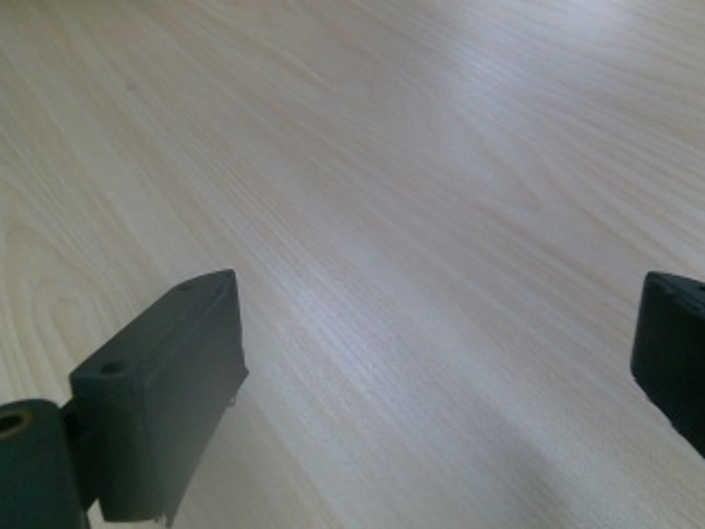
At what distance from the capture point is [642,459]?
132 mm

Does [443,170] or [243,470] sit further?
[443,170]

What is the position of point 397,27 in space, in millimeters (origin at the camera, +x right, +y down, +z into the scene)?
(27, -140, 280)

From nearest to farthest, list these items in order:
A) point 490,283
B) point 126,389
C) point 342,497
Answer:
point 126,389 → point 342,497 → point 490,283

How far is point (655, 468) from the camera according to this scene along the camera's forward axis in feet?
0.427

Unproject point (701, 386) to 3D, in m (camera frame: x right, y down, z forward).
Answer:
(0.058, 0.020, 0.075)

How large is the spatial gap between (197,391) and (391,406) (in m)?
0.082

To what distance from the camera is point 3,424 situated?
0.066 m

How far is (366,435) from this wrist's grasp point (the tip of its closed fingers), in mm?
59

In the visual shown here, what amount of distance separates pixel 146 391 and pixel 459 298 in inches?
4.83

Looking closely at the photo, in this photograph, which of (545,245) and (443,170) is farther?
(443,170)

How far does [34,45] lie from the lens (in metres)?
0.302

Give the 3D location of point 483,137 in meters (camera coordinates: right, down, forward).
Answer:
(0.061, -0.059, 0.218)

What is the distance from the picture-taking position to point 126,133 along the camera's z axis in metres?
0.244

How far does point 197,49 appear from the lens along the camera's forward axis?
28.4cm

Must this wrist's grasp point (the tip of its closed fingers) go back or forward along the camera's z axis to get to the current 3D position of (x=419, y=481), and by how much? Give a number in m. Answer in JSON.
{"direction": "forward", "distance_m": 0.025}

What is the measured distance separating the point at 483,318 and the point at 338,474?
70 millimetres

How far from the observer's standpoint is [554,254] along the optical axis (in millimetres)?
177

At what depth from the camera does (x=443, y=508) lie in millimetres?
131

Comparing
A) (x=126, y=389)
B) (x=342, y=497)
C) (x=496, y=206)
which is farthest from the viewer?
(x=496, y=206)

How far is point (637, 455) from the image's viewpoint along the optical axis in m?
0.133

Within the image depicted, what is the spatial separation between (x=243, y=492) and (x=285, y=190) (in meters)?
0.120

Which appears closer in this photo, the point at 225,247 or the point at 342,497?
the point at 342,497

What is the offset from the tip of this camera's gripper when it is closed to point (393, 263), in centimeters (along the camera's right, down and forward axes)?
(-0.3, -0.7, 7.1)

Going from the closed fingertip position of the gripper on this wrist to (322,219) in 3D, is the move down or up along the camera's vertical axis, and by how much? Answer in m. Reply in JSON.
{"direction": "up", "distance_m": 0.025}

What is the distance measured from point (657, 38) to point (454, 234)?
0.185m

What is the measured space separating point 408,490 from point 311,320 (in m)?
0.065
